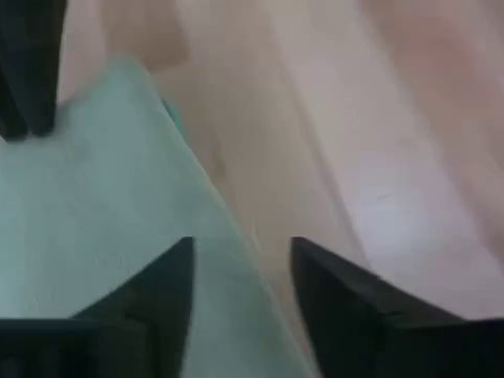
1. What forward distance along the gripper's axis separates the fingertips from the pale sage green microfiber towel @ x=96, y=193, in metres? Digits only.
0.059
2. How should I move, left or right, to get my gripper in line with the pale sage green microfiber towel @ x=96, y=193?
left
